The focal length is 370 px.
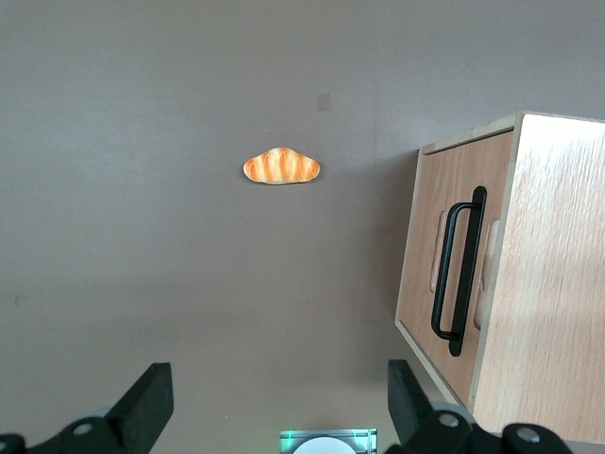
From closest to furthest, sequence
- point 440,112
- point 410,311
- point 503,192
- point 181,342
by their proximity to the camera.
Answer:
point 503,192
point 410,311
point 440,112
point 181,342

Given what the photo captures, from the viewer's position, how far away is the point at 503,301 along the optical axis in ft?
1.22

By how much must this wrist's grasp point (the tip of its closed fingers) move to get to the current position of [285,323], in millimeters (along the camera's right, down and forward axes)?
(-28, 125, 548)

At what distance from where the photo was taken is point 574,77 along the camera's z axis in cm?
66.4

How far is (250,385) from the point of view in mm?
725

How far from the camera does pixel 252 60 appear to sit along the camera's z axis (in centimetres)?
65.5

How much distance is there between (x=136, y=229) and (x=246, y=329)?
282mm

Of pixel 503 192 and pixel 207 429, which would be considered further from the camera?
pixel 207 429

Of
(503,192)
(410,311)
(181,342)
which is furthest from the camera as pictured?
(181,342)

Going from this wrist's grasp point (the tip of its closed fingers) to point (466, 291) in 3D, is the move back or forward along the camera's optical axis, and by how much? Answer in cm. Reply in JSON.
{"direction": "forward", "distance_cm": 26.6}

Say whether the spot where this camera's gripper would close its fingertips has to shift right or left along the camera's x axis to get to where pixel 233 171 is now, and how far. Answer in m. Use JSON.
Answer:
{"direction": "left", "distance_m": 0.120}

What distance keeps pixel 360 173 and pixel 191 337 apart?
45.2 centimetres

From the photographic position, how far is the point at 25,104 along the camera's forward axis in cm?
66.0

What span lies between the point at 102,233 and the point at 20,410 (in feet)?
1.30

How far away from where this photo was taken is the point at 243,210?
2.250ft

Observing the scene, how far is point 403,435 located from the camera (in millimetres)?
124

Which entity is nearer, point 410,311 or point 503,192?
point 503,192

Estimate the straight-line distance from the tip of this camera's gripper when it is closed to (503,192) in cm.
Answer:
32.0

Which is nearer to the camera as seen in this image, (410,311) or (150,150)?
(410,311)

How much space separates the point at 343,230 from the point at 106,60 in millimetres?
528

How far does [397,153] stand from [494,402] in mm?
439

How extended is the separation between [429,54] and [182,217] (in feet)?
1.77

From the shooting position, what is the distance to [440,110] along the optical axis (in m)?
0.67

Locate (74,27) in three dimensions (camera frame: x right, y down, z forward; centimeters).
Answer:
(-41.0, -36.3, 64.6)

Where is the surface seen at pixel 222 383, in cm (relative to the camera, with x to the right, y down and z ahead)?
(-16.4, 29.9, 72.4)

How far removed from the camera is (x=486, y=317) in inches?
14.89

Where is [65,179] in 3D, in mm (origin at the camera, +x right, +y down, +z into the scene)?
(-445, -99, 676)
